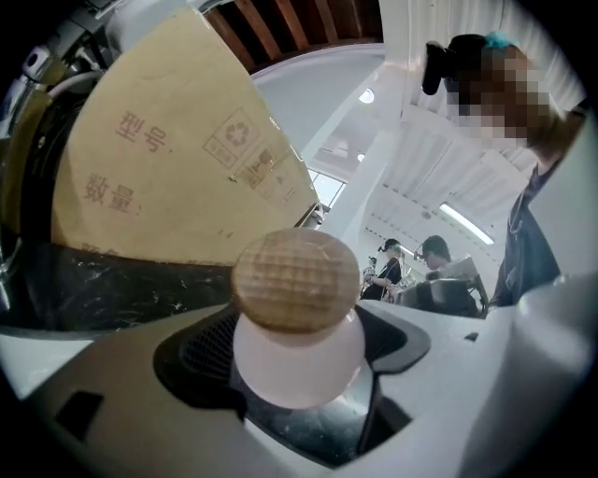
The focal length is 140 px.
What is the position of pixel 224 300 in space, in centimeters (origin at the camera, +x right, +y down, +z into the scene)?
(-12.0, 10.4, 20.3)

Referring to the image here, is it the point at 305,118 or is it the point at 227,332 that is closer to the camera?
the point at 227,332

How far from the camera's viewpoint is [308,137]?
59.7cm

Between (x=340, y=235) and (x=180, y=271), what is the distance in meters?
1.219

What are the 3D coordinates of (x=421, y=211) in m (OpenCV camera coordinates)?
(2.766, -0.561, 2.560)

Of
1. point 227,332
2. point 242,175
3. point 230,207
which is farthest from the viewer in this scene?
point 230,207

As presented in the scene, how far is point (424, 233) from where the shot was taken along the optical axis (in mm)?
3168

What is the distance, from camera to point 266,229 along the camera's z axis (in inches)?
13.76

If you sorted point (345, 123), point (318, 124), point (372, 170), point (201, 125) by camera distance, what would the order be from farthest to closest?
point (345, 123)
point (372, 170)
point (318, 124)
point (201, 125)

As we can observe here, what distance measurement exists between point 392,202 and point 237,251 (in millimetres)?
3869

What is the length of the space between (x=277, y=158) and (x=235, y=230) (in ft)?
0.521

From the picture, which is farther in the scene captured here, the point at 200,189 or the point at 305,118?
the point at 305,118

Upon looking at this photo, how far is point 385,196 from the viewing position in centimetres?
315.4

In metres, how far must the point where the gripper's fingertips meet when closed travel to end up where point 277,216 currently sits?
0.268

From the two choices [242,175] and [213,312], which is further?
[242,175]

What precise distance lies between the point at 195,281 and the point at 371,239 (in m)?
5.564

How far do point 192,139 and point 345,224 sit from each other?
1.279 meters

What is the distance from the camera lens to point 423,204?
239.8cm

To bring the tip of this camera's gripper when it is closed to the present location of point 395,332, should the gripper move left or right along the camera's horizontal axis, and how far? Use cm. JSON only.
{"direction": "right", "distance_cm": 4.5}

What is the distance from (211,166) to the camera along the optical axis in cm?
15.8

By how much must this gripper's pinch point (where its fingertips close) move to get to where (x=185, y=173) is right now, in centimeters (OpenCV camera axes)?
(-14.7, -13.1, 2.7)

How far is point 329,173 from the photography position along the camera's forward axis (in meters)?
3.967

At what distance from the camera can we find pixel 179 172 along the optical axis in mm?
131

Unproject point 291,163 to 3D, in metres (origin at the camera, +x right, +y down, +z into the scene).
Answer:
(-0.013, -0.142, 0.258)

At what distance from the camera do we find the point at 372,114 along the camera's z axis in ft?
4.339

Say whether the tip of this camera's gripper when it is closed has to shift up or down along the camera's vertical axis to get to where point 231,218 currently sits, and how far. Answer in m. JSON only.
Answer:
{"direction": "up", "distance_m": 0.085}

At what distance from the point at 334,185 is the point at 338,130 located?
202.9 cm
